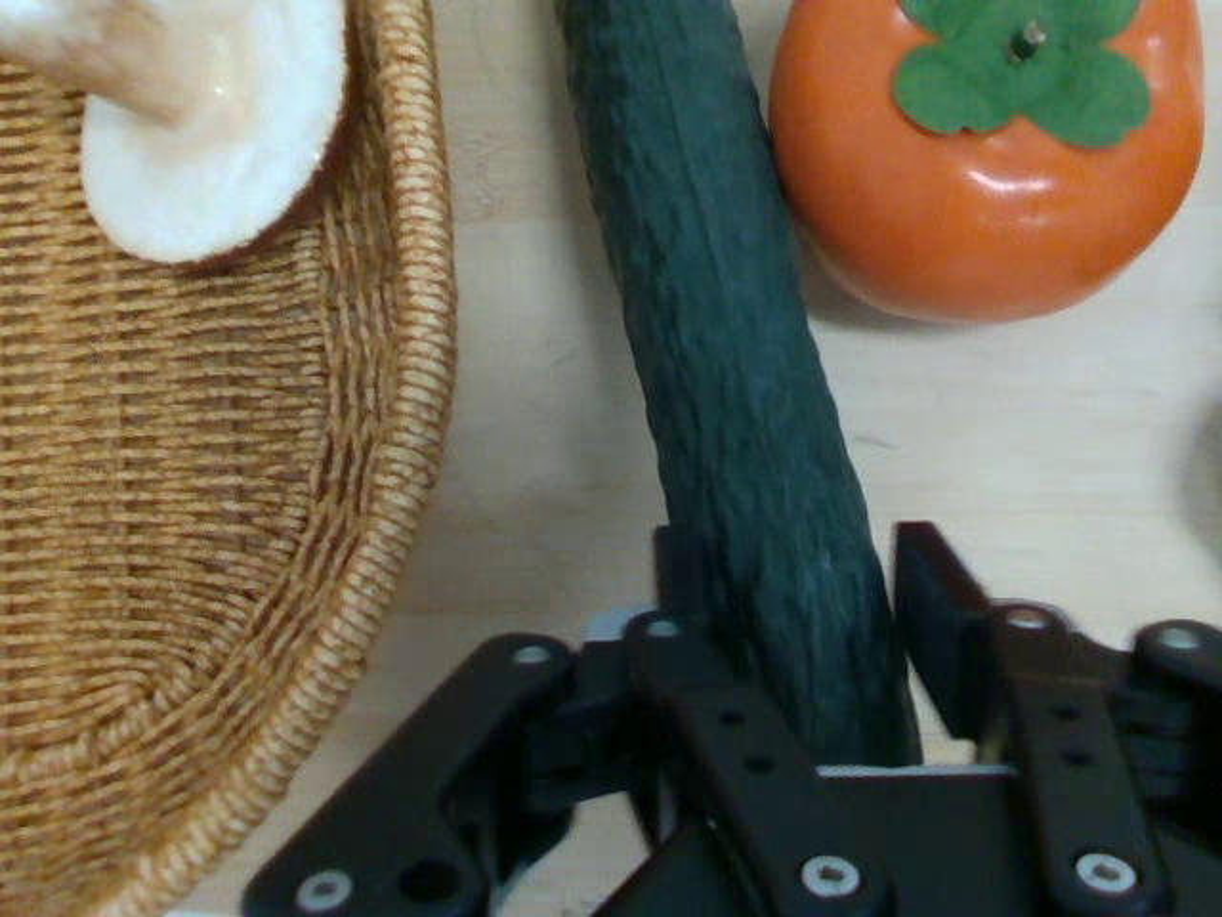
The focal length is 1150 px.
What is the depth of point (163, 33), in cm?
22.7
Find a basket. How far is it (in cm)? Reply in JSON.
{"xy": [222, 438], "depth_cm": 26.7}
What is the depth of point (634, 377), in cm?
26.2
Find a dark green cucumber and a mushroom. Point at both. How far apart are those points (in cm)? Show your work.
Dark green cucumber: at (753, 457), depth ≈ 18.4 cm
Mushroom: at (218, 96), depth ≈ 24.0 cm
Difference in the image plane ≈ 12.8 cm
Depth difference = 24.0 - 18.4 = 5.6 cm
Straight-line distance = sqrt(difference in the image plane^2 + depth difference^2) = sqrt(12.8^2 + 5.6^2) = 14.0 cm
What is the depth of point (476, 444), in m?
0.264
